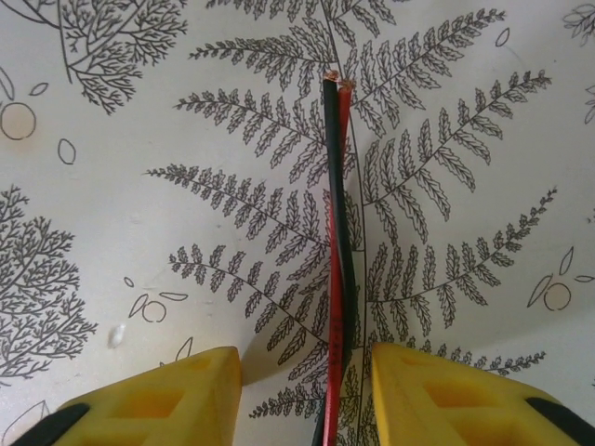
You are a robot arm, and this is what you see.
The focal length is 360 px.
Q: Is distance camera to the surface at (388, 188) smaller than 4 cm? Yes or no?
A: No
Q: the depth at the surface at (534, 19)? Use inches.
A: 3.5 in
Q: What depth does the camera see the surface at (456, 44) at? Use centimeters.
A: 9.0 cm
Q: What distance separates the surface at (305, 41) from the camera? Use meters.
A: 0.089 m
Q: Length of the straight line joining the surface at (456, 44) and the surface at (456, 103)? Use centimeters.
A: 1.5 cm
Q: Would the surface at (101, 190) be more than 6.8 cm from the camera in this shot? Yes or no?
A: Yes
